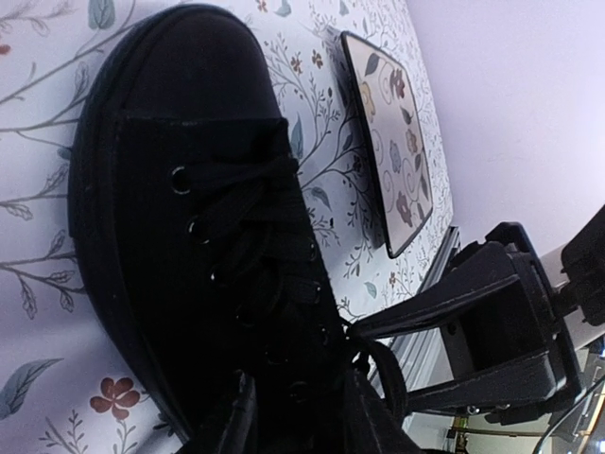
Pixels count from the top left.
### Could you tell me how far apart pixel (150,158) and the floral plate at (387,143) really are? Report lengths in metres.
0.278 metres

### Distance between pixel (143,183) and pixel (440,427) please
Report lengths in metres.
0.767 metres

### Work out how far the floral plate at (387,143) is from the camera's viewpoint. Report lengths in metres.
0.319 metres

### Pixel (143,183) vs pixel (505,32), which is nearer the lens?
pixel (143,183)

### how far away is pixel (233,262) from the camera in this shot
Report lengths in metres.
0.099 metres

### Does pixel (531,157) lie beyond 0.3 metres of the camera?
yes

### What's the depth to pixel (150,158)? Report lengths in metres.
0.083 metres

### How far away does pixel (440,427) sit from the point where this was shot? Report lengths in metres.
0.575 metres

